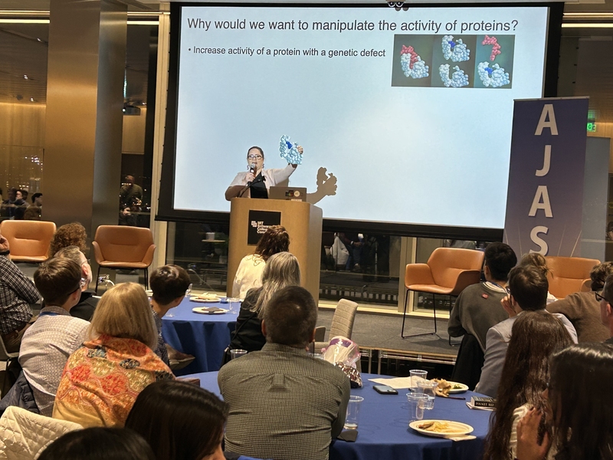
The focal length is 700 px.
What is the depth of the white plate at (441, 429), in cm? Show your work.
Edges: (409, 425), (473, 431)
Actual span ≈ 24.7 cm
Span in the image = sqrt((473 - 409)^2 + (431 - 425)^2) = 64 px
Distance = focal length * actual span / span in the image = 700 * 24.7 / 64 = 270.2 cm
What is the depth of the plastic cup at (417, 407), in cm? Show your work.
Edges: (415, 392), (415, 420)
Actual span ≈ 11.4 cm
Span in the image = 420 - 392 = 28 px
Distance = focal length * actual span / span in the image = 700 * 11.4 / 28 = 285.0 cm
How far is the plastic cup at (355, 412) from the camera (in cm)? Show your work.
Edges: (357, 395), (350, 428)
Actual span ≈ 13.0 cm
Span in the image = sqrt((357 - 350)^2 + (428 - 395)^2) = 34 px
Distance = focal length * actual span / span in the image = 700 * 13.0 / 34 = 267.6 cm
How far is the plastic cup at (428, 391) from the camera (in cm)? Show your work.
Edges: (427, 379), (427, 409)
Actual span ≈ 12.3 cm
Span in the image = 409 - 379 = 30 px
Distance = focal length * actual span / span in the image = 700 * 12.3 / 30 = 287.0 cm
